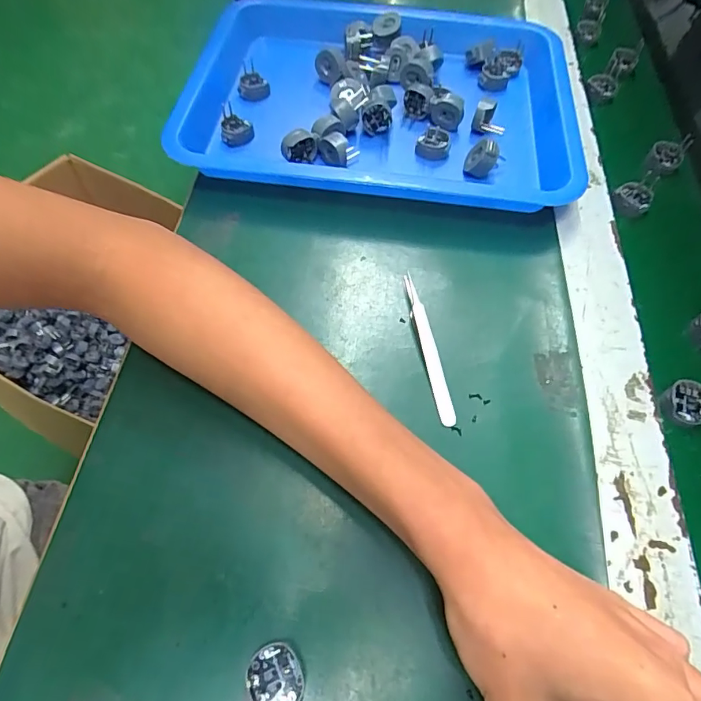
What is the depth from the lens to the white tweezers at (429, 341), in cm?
30.2
